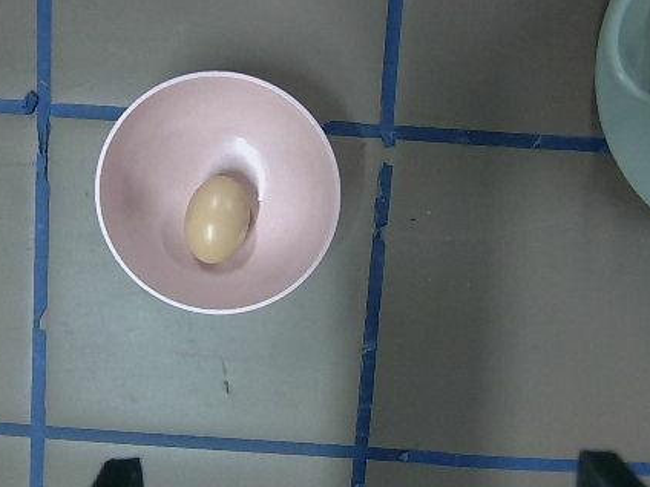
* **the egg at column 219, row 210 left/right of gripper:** left
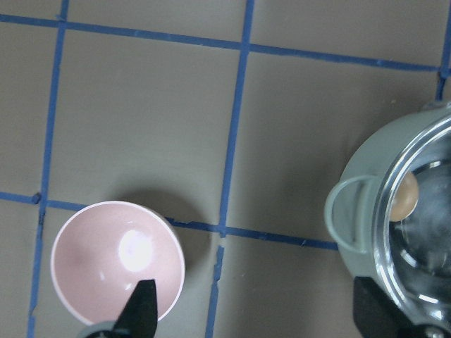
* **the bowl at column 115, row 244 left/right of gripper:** left
